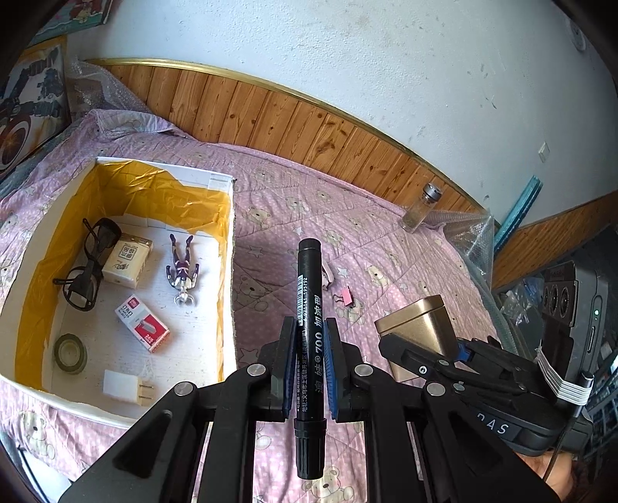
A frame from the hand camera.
Give the 3D distance separating point (x=383, y=267) and point (x=222, y=115).
[A] 171 cm
[B] 61 cm
[C] 36 cm
[D] 102 cm
B
Between point (x=230, y=267) and point (x=168, y=171), which is at greater depth?
[A] point (x=168, y=171)
[B] point (x=230, y=267)
A
Say the depth of point (x=383, y=267).
[A] 54 cm
[B] 23 cm
[C] 35 cm
A
Can you tell how much farther the camera is from point (x=352, y=240) than from point (x=240, y=452)?
[A] 29 cm
[B] 51 cm
[C] 16 cm
B
What's the range from the camera to point (x=222, y=241)?
[A] 69 cm
[B] 32 cm
B
Tell me the distance from the viewpoint to point (x=222, y=115).
[A] 118 cm
[B] 56 cm
[C] 26 cm
[D] 251 cm
B
Judging from the image, how far is point (x=222, y=241) from point (x=168, y=171)?
[A] 27 cm
[B] 6 cm
[C] 3 cm
[D] 13 cm
D
